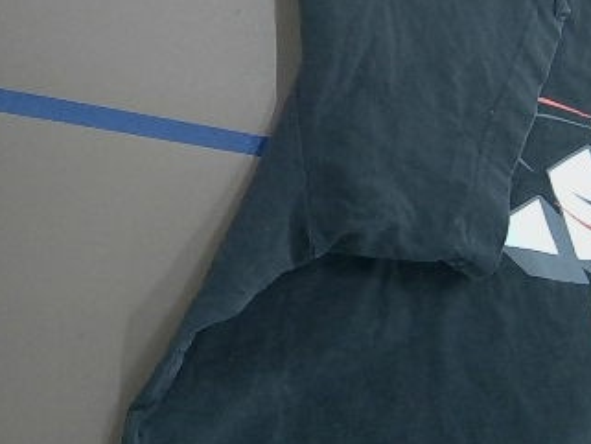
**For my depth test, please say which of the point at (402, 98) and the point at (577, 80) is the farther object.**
the point at (577, 80)

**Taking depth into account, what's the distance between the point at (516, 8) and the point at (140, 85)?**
23.4 cm

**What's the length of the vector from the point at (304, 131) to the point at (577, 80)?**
19.2 cm

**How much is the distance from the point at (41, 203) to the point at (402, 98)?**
18.9 cm

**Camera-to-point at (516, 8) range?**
48.7 cm

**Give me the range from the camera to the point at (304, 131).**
40.1 cm

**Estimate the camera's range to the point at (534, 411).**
44.1 cm

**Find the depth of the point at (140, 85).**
37.2 cm

